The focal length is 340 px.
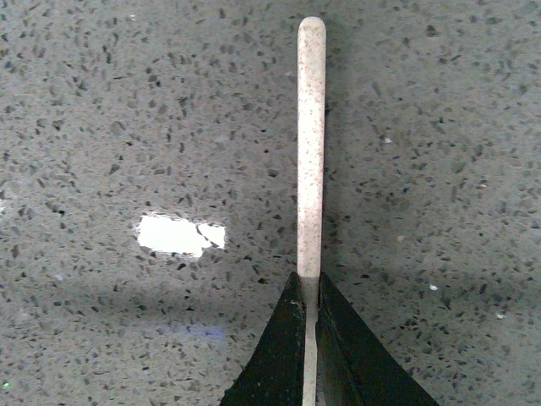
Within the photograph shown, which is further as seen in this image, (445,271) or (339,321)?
(445,271)

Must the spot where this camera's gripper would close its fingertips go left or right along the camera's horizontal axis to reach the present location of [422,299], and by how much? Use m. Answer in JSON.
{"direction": "right", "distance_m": 0.040}

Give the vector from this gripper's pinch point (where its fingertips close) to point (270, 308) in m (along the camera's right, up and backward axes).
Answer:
(-0.008, -0.009, -0.004)

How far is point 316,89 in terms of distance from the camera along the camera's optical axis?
0.08 meters

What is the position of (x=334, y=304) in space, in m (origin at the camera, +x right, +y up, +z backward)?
(0.016, -0.025, -0.085)

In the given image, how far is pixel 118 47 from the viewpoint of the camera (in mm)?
95

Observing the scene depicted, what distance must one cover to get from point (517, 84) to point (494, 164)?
23mm

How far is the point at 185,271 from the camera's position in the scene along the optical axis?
0.344 feet

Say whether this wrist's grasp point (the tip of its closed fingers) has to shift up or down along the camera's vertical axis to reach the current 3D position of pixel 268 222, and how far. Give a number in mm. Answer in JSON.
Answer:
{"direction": "up", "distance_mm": 18}

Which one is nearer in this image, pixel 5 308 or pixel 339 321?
pixel 339 321

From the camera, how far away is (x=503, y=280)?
0.10 m

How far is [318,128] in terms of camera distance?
84mm

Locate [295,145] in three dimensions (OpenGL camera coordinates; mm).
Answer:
(7, 18, -98)

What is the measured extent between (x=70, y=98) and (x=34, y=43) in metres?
0.02

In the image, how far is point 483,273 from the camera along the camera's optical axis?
103 millimetres

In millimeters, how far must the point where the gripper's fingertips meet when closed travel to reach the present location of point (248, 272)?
15

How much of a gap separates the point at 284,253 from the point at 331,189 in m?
0.02

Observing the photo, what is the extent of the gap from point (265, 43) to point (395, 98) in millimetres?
40

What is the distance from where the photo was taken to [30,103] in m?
0.10

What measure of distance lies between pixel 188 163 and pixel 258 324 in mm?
50

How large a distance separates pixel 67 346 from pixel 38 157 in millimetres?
62

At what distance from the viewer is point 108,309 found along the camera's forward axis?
108mm

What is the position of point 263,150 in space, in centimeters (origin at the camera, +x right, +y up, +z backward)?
(-0.2, 1.7, -9.8)

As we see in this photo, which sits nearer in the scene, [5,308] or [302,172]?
[302,172]

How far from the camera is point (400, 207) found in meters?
0.10
